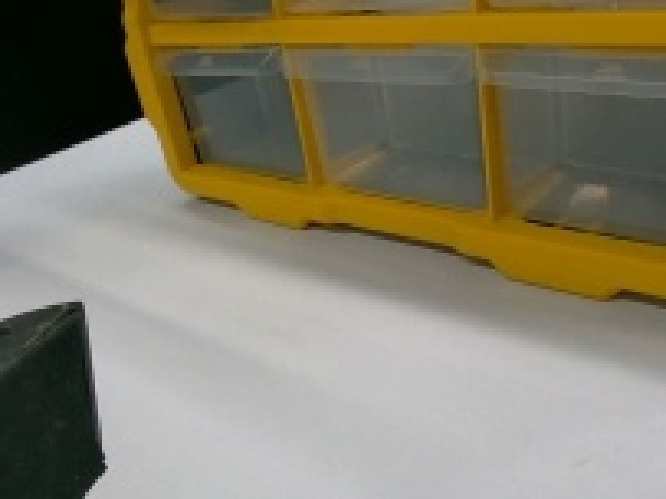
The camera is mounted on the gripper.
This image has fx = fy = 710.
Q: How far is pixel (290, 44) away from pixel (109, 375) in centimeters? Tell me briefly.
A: Approximately 18.8 cm.
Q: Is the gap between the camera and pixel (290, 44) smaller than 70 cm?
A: yes
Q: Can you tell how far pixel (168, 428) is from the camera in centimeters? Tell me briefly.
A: Close to 28.2 cm.
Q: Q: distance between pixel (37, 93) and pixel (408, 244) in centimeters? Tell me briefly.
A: My estimate is 143.1 cm.
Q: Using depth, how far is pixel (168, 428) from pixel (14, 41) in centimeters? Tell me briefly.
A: My estimate is 148.2 cm.
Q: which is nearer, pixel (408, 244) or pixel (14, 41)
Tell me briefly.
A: Pretty sure it's pixel (408, 244).
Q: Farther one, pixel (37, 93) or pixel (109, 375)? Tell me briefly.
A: Looks like pixel (37, 93).
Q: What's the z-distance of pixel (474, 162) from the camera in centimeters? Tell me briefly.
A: It's 33.1 cm away.
